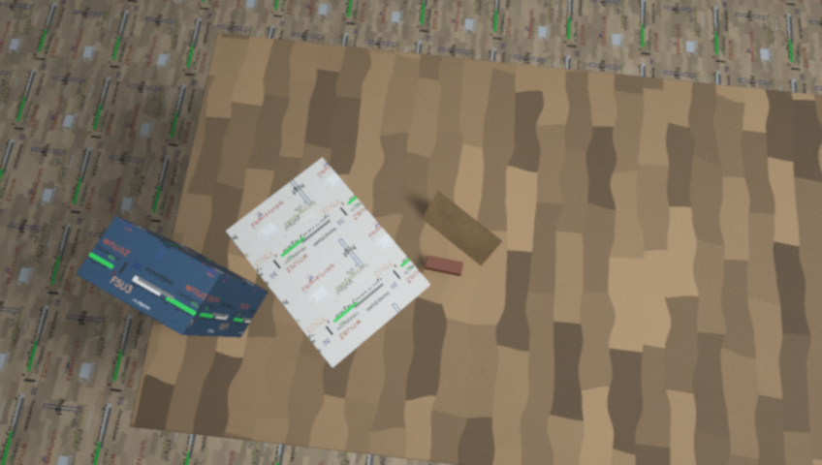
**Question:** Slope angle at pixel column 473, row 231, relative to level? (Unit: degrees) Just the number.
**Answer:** 66

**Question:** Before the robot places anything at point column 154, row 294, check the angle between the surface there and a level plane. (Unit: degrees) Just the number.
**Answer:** 0

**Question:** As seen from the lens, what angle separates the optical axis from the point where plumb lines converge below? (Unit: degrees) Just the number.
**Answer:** 13

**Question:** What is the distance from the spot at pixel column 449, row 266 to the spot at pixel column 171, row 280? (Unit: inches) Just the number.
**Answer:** 16.3

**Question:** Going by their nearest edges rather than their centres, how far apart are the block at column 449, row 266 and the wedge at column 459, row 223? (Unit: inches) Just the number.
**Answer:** 0.7

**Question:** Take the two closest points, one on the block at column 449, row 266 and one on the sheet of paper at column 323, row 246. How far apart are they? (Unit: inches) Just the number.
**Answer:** 0.3

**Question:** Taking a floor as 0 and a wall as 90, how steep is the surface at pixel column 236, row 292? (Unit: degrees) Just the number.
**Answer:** 90

